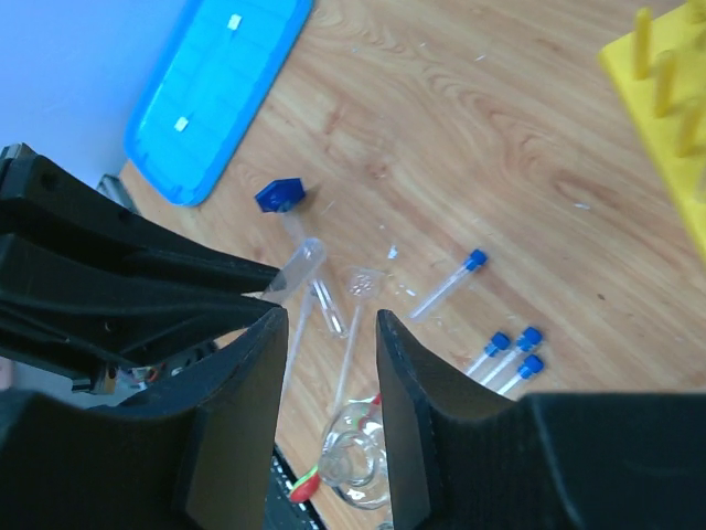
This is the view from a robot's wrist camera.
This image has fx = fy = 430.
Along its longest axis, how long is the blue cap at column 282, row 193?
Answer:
It measures roughly 5.3 centimetres.
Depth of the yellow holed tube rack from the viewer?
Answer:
Somewhere near 27.0 centimetres.
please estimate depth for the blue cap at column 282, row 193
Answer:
I'd say 44.0 centimetres.
